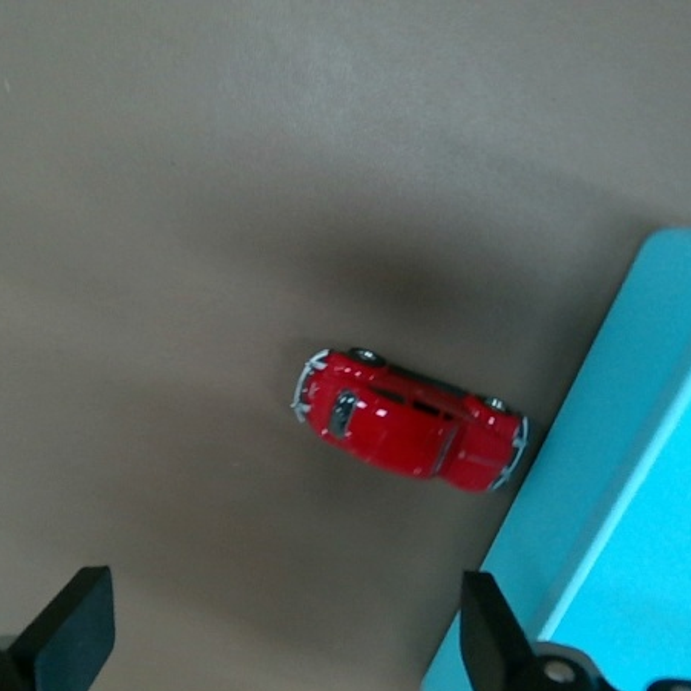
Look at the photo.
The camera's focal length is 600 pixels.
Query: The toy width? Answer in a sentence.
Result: The width across the toy works out to 50 mm.
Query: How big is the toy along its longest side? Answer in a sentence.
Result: Based on the photo, the length of the toy is estimated at 116 mm.
